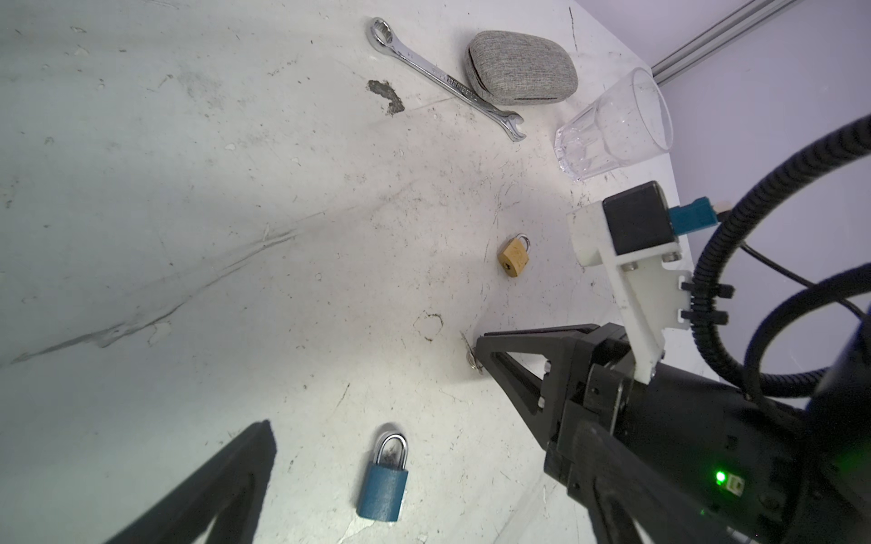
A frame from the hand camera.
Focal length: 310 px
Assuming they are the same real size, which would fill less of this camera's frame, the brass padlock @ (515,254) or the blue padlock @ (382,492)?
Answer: the brass padlock
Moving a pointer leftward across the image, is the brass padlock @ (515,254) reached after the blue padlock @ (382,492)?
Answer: no
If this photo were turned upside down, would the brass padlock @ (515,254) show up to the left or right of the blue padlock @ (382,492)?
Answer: left
